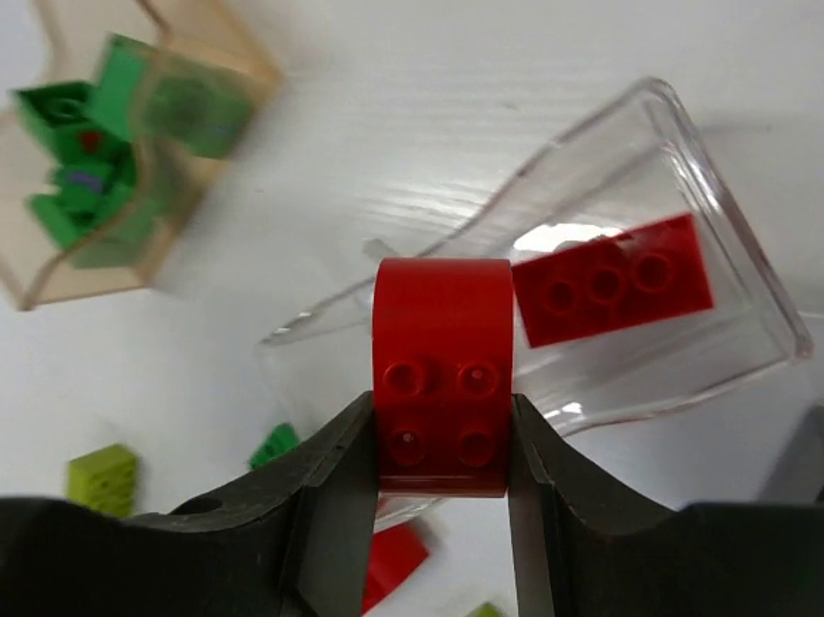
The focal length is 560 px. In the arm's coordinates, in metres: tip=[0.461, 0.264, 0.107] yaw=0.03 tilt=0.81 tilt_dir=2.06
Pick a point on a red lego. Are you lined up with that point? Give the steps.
Red lego: pixel (442, 371)
Where the gripper would land if lowered straight down: (443, 406)
Offset right in the image ≈ 0.009 m
Offset up in the image ≈ 0.015 m
Image right, in the arm's axes = (cos(yaw), sin(yaw)) = (cos(0.03), sin(0.03)) = (1.000, 0.030)
Image up, in the arm's axes = (-sin(yaw), cos(yaw)) = (-0.030, 1.000)
Move = offset right × image right + offset up × image up = 0.009 × (1.000, 0.030) + 0.015 × (-0.030, 1.000) = (0.009, 0.015) m
Target = tip + move = (0.461, 0.264) + (0.009, 0.015) = (0.470, 0.279) m
Length of the move = √(0.009² + 0.015²) = 0.017 m
Lined up (within 0.02 m)? 0.017 < 0.02, so yes
